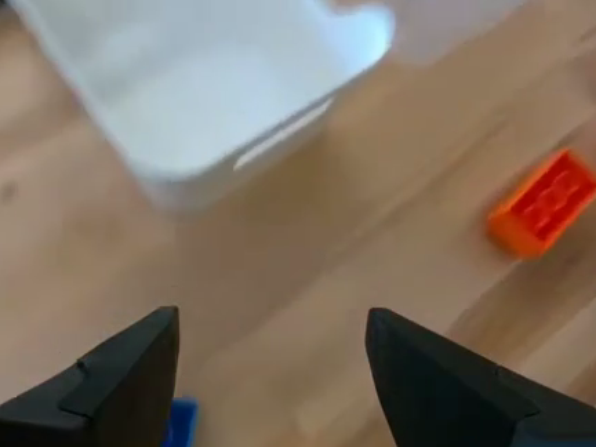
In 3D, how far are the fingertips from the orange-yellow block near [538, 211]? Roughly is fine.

23 centimetres

